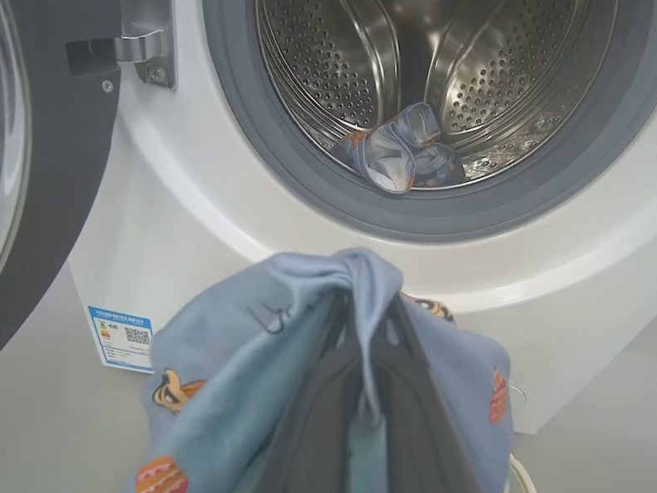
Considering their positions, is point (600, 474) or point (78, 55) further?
point (600, 474)

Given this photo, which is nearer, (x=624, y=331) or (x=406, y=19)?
(x=624, y=331)

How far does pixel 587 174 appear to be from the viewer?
312mm

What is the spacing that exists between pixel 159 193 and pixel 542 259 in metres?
0.34

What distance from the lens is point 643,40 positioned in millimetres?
247

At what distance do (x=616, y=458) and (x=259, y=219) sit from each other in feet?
1.90

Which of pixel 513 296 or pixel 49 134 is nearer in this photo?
pixel 49 134

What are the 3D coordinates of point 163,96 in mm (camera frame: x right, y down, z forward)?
(-124, -114, 314)

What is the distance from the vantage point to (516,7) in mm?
500

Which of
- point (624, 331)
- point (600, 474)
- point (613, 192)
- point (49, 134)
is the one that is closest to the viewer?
point (49, 134)

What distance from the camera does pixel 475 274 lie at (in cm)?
38.7

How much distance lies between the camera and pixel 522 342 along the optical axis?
417 mm

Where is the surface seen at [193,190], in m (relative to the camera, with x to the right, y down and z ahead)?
(-0.114, -0.048, 0.360)

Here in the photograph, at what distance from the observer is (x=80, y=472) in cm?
47.3

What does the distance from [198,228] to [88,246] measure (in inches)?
4.27

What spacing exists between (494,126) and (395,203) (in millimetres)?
344

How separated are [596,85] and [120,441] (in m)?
0.61

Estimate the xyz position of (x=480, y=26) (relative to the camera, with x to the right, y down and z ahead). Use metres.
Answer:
(0.210, -0.307, 0.523)

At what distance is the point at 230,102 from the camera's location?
12.23 inches

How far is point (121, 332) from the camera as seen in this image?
46.7 centimetres

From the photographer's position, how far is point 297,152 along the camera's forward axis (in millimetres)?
339

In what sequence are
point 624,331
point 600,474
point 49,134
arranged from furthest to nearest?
point 600,474 → point 624,331 → point 49,134

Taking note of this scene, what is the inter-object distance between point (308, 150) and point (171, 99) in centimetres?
12.6
